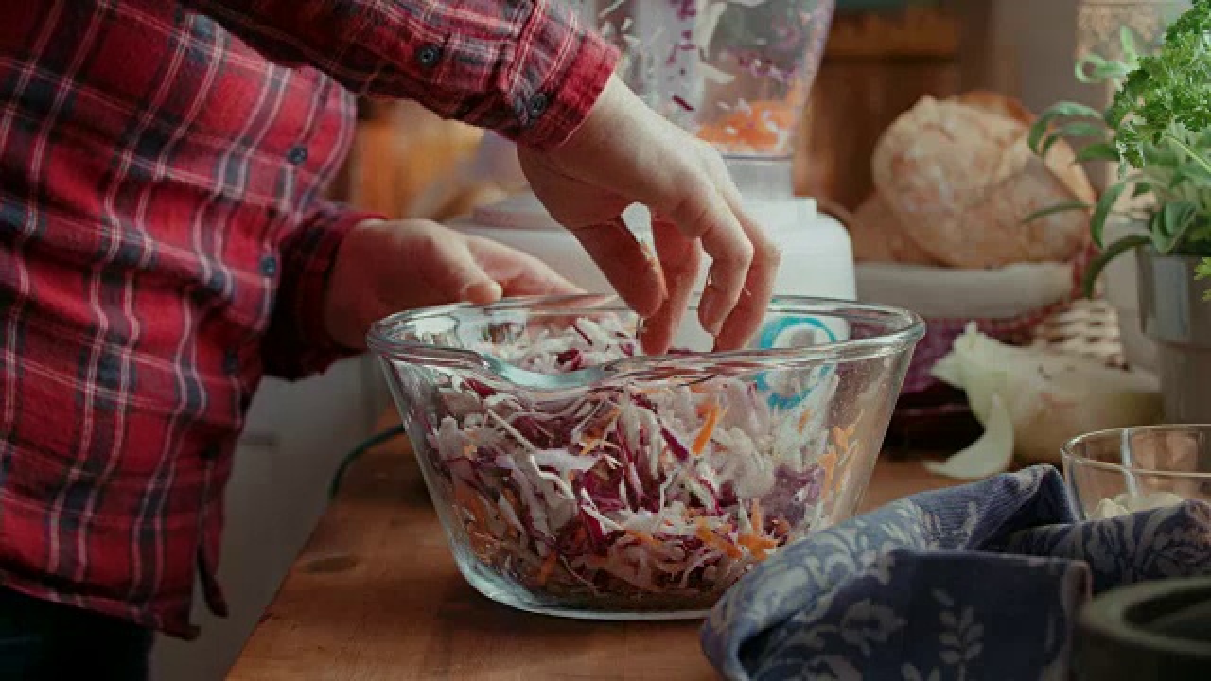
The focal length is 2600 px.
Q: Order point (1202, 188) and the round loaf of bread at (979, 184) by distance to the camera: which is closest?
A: Point (1202, 188) is closer to the camera.
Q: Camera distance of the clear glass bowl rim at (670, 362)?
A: Roughly 1.15 m.
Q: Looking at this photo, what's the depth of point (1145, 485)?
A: Maybe 1.12 m.
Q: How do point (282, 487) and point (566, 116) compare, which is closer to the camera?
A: I'd say point (566, 116).
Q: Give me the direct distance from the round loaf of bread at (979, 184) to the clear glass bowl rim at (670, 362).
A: Just about 0.58 m.
